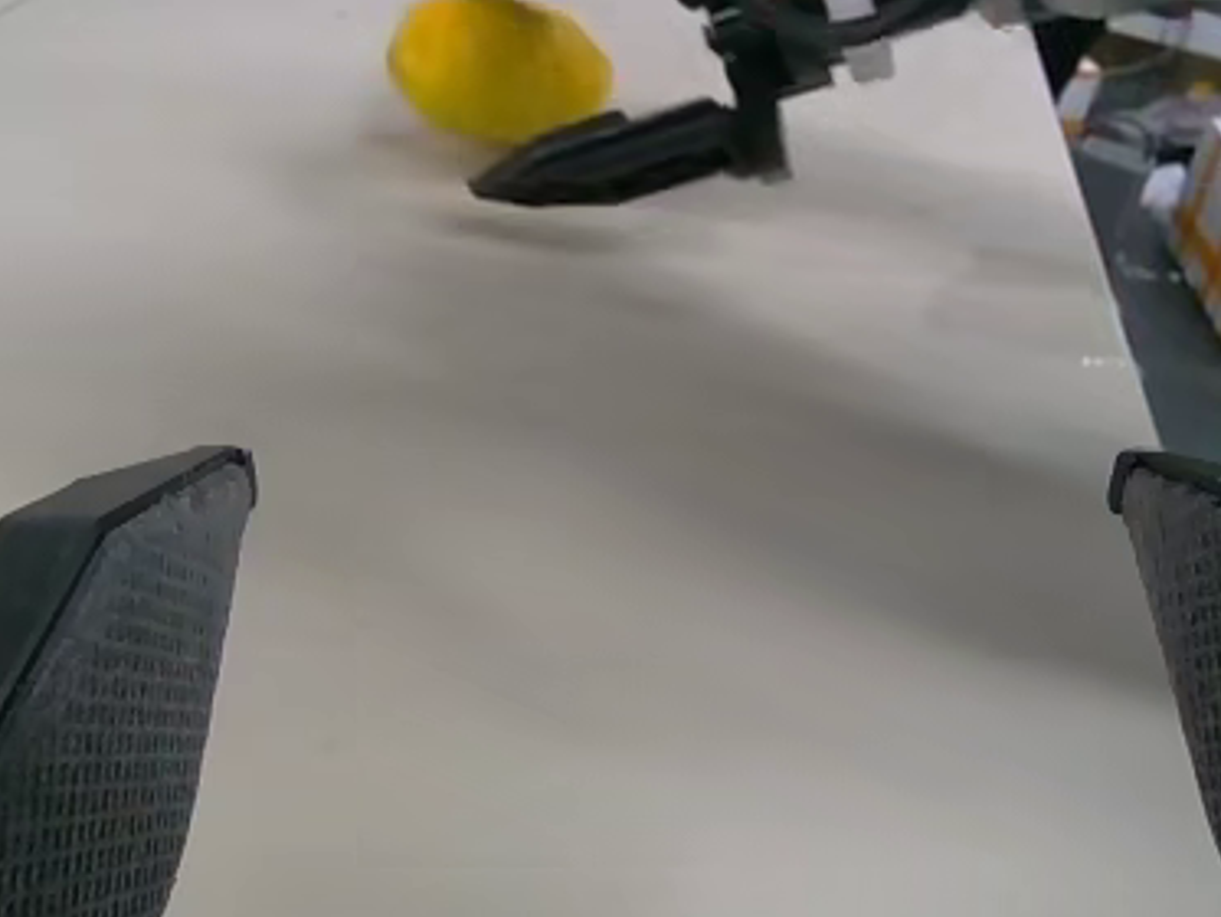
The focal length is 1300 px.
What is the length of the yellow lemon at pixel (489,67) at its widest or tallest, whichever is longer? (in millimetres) Looks like 66mm.
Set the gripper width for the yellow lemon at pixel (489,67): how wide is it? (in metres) 0.042m wide.
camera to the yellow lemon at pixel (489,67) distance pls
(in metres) It's about 0.378m away.
